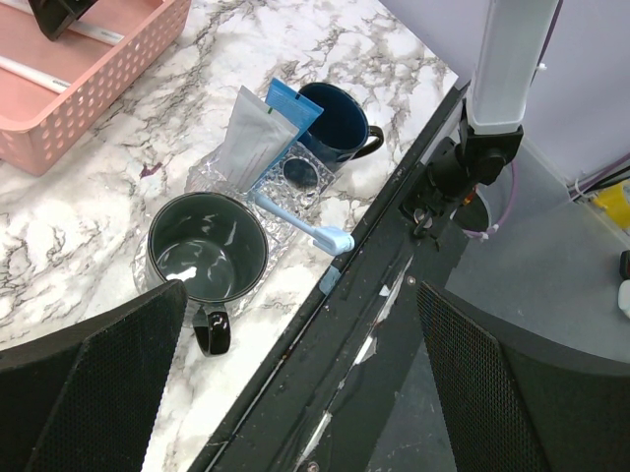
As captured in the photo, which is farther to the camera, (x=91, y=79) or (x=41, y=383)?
(x=91, y=79)

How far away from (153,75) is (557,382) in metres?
0.485

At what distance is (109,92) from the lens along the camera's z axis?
37.5 centimetres

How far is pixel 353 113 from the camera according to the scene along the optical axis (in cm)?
44.0

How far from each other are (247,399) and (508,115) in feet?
1.318

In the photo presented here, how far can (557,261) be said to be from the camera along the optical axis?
2.111ft

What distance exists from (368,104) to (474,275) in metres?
0.298

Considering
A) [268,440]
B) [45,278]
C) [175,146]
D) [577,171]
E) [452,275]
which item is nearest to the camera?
[45,278]

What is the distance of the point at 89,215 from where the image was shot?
347 millimetres

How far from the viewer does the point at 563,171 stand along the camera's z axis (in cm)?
75.5

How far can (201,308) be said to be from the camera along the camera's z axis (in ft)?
0.927

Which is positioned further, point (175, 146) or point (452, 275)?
point (452, 275)

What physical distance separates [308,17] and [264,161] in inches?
16.68

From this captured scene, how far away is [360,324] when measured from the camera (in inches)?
16.89

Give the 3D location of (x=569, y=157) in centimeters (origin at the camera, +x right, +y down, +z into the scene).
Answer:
(48.6, -16.1, 73.9)

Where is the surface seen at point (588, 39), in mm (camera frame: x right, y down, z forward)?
(438, -326, 619)

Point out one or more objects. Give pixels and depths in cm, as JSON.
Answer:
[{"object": "white toothpaste sachet", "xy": [254, 140], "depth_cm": 29.2}, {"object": "blue toothbrush", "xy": [300, 222], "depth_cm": 32.4}, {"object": "black table rail", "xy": [374, 295], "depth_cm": 45.4}]

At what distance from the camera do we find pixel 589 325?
611 millimetres
